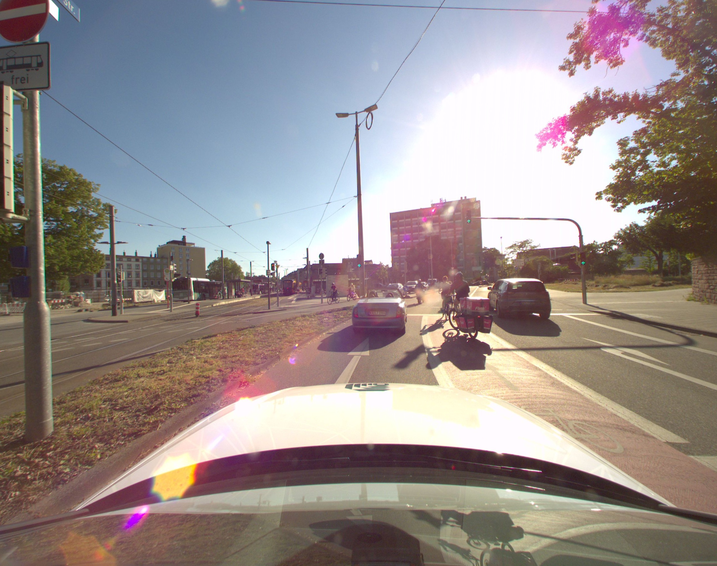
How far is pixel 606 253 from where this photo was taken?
7631cm

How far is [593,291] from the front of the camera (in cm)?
2410

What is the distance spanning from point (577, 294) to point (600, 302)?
752 cm

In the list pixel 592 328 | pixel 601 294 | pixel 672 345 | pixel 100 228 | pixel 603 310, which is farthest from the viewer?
pixel 100 228

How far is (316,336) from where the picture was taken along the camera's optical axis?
25.4 ft

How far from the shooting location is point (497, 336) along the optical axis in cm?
747

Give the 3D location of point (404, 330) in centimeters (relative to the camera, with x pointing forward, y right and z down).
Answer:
(815, 126, 147)

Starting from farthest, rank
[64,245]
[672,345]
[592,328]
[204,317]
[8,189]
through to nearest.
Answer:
[64,245], [204,317], [592,328], [672,345], [8,189]

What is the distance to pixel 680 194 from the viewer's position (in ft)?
40.2

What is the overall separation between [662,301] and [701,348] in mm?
12893

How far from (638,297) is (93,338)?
2893 centimetres

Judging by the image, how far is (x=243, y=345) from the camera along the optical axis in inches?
250

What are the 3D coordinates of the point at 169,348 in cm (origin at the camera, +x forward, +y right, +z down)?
(649, -468, 161)

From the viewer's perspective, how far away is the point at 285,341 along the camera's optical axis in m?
6.69

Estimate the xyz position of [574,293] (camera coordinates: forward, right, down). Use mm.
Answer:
(23700, 18668, 1055)

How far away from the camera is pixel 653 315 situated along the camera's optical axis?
10230 millimetres

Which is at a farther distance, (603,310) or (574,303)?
(574,303)

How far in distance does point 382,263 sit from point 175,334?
4617cm

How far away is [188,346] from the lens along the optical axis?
6.61 m

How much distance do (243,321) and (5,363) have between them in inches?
278

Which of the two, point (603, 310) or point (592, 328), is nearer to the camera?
point (592, 328)

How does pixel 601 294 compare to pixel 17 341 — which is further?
pixel 601 294

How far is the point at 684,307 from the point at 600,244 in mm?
86147
